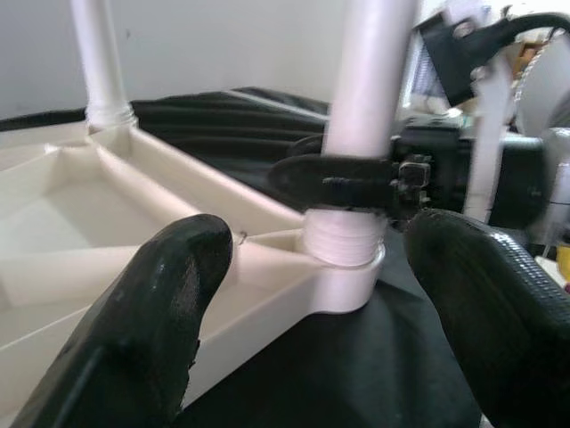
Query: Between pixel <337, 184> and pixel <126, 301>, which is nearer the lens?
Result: pixel <126, 301>
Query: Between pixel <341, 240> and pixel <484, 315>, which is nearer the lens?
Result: pixel <484, 315>
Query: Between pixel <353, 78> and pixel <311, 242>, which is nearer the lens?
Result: pixel <353, 78>
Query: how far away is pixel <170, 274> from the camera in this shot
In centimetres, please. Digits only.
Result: 7
